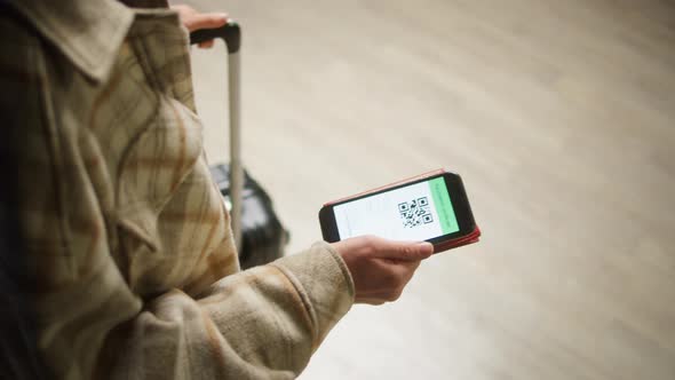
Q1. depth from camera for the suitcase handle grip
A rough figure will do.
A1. 1.2 meters.

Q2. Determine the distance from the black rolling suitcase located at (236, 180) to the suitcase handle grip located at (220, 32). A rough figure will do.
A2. 0.4 meters.

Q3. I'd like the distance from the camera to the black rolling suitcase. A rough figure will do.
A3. 1.5 meters.

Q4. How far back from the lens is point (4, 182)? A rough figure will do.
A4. 0.7 meters.

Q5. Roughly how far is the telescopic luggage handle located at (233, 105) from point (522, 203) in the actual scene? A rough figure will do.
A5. 1.0 meters.

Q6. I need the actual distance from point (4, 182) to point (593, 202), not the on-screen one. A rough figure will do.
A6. 1.8 meters.

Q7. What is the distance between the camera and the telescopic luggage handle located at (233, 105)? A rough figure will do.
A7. 1.4 meters.

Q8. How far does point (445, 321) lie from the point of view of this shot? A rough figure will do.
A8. 1.8 meters.

